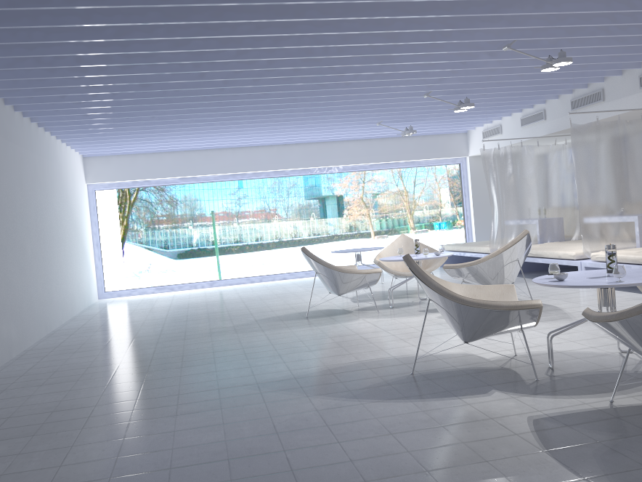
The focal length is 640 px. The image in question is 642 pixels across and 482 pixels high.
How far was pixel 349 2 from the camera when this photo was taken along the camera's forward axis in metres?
4.33

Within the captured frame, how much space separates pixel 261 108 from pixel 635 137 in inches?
174

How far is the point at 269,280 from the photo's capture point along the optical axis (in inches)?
463

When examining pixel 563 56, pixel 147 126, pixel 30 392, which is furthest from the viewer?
pixel 147 126

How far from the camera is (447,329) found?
215 inches

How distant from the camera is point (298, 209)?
13.5 m

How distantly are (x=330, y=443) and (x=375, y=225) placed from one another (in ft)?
36.2

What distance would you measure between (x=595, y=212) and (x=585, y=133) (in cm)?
90

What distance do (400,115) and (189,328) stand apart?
4609 mm

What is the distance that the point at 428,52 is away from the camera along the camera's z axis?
587 cm

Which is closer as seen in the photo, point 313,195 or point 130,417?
point 130,417

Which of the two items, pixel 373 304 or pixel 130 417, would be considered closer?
pixel 130 417

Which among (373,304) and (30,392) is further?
(373,304)

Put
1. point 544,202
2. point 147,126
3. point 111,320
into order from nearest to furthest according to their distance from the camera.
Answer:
point 111,320 < point 147,126 < point 544,202

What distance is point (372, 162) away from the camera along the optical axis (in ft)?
39.2

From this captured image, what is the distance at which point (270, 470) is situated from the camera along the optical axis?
267 centimetres

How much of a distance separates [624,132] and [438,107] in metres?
2.68

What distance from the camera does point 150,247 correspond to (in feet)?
42.5

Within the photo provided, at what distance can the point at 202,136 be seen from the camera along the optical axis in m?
9.96

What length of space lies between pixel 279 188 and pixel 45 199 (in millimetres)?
6111

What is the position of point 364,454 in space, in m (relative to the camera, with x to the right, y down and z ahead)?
(0.18, 0.91, 2.75)

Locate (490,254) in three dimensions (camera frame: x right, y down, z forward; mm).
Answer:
(1623, 132, 6155)

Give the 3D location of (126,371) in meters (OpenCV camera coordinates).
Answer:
(-1.48, 0.99, 4.91)
